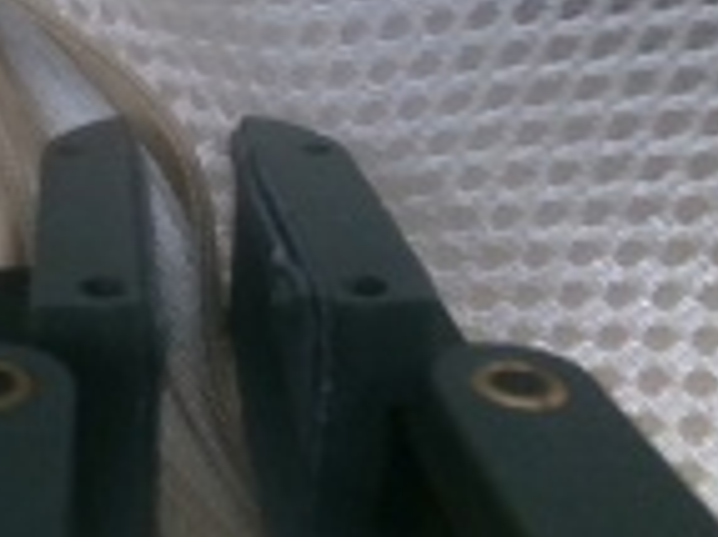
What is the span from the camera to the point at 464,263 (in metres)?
0.102

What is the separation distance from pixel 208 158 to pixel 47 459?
1.79 inches

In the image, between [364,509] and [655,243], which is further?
[655,243]

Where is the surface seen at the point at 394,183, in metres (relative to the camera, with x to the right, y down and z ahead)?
(0.003, -0.008, 0.102)

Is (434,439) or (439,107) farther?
(439,107)

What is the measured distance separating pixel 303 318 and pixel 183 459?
0.020m

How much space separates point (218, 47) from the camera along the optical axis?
10.0 cm

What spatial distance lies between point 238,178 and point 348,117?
0.013 meters

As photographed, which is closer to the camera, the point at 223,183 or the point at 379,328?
the point at 379,328

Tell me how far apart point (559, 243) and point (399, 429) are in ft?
0.100

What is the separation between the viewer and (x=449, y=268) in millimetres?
102

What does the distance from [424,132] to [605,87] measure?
15 millimetres

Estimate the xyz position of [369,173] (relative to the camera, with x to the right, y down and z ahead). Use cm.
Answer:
(0.1, -0.9, 10.2)

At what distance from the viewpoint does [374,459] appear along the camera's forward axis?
3.08 inches

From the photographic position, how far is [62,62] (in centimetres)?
9.9

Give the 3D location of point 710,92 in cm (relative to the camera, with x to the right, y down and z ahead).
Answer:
(2.7, -1.4, 9.6)

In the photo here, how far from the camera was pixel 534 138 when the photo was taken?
9.9 centimetres

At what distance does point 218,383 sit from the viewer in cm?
9.4

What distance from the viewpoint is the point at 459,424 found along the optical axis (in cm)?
6.7

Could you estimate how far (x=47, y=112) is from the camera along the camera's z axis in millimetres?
98

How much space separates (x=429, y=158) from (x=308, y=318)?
0.094 ft
